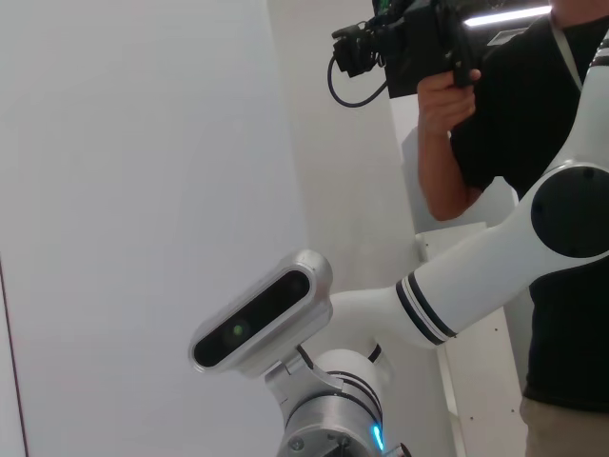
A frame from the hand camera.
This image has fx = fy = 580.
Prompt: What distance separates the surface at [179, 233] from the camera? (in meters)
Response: 0.739 metres

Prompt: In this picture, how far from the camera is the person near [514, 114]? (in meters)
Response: 0.813 metres

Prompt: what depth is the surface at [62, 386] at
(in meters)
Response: 0.714 metres

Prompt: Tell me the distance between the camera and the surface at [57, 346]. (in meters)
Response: 0.719 metres

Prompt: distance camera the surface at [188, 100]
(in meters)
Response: 0.757 metres

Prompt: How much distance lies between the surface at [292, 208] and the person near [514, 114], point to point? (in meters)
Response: 0.340 metres

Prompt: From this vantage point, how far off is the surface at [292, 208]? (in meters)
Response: 0.755 metres

